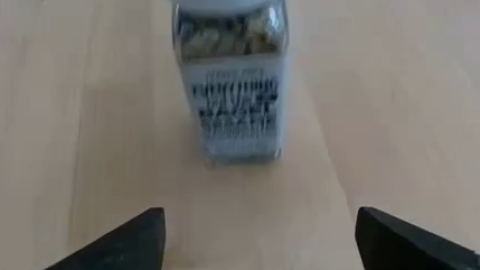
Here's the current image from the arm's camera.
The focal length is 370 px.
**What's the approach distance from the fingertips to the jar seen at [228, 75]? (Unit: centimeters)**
4.1 centimeters.

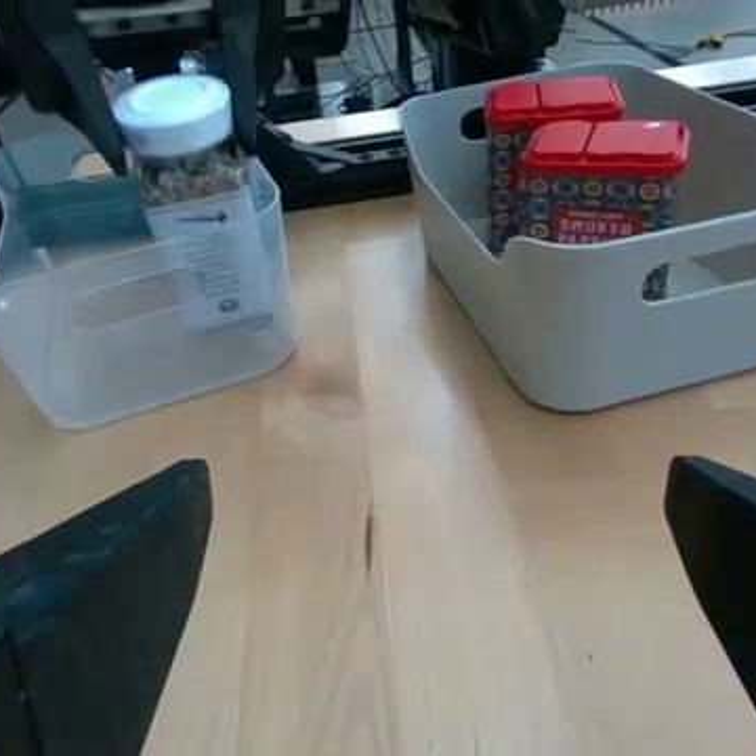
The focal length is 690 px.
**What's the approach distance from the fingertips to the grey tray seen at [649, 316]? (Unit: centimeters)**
15.1 centimeters.

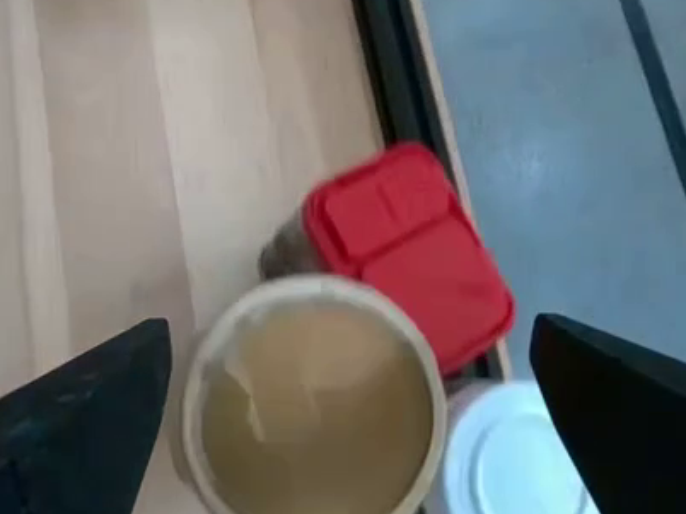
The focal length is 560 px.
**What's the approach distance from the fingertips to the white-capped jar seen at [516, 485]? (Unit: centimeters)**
0.5 centimeters.

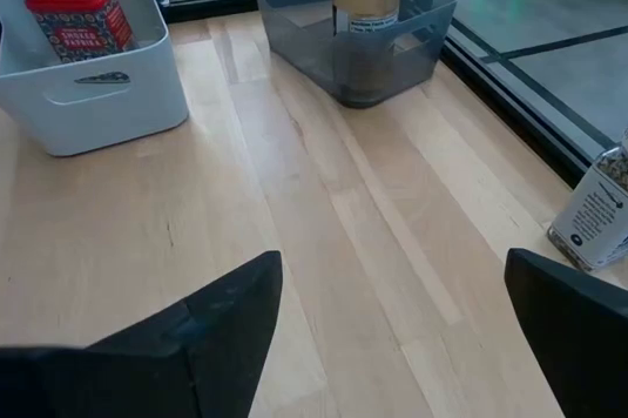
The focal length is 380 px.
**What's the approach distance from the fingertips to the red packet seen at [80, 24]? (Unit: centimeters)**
30.6 centimeters.

